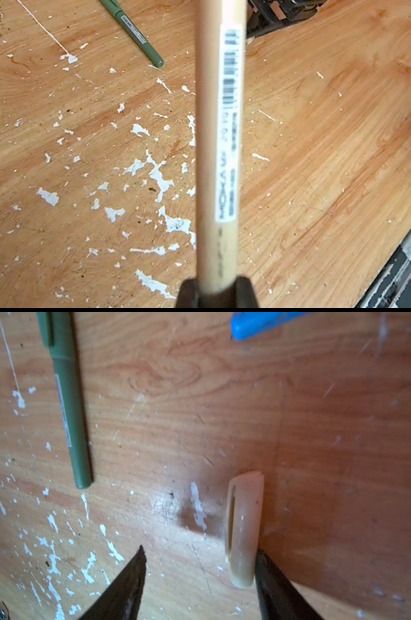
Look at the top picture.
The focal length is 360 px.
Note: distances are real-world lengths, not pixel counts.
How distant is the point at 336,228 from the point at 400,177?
11.1 centimetres

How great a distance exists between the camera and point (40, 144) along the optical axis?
13.30 inches

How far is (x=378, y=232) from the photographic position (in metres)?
0.38

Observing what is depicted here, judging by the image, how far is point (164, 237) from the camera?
331 mm

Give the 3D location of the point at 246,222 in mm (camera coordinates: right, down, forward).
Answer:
(39, 57, 352)

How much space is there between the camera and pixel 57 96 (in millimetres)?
361

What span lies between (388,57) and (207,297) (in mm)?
510

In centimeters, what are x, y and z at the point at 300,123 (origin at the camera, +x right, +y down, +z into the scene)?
(10.9, -3.4, 41.4)

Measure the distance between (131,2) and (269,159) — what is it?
244mm

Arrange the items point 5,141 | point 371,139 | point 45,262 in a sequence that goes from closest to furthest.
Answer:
1. point 45,262
2. point 5,141
3. point 371,139

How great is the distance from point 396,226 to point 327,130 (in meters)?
0.12

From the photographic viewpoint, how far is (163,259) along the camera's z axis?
0.32 meters

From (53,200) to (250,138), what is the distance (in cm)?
19.7

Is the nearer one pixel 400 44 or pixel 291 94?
pixel 291 94

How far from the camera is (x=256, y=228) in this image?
0.35 m

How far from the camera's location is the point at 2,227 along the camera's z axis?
0.31 m

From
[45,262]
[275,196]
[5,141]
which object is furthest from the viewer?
[275,196]

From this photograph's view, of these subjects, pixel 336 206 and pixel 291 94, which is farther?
pixel 291 94

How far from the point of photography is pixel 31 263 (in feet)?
0.99

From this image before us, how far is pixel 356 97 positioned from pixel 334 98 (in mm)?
32

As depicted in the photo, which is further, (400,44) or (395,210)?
(400,44)

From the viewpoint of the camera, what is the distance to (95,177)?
1.110ft

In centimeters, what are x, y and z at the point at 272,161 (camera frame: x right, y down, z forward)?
(7.0, 0.5, 38.5)
